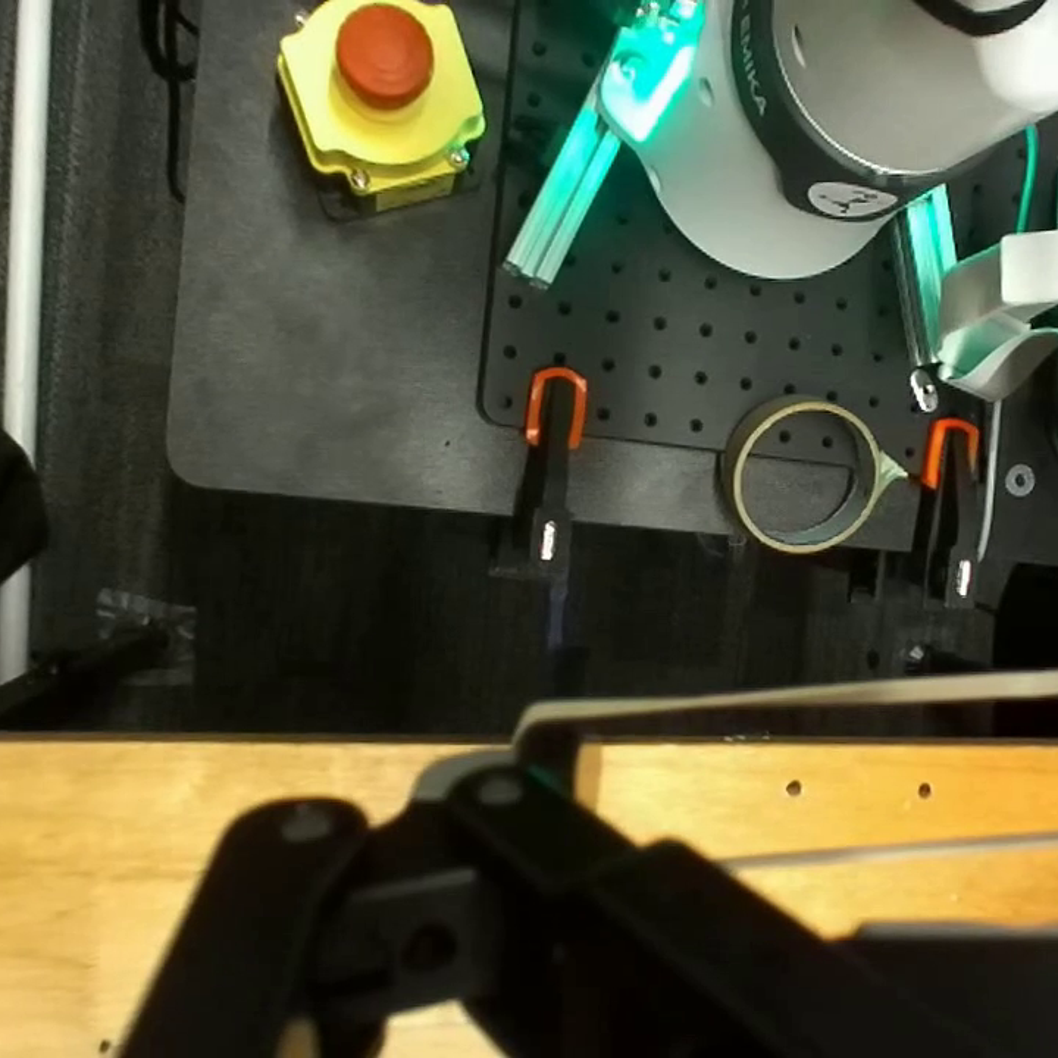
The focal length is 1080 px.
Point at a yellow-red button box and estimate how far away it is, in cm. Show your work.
Position in the image: (387, 116)
Edge pixels: (295, 126), (470, 70)
Apparent size = √((470 − 295)² + (126 − 70)²) = 184 px
Actual size ≈ 8.2 cm
Depth = focal length × actual size / apparent size = 1080 × 8.2 / 184 = 48.1 cm
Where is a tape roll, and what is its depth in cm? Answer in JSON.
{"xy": [757, 498], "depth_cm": 58.7}
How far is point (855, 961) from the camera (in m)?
0.082
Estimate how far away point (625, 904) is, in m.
0.089
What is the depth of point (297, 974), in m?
0.087
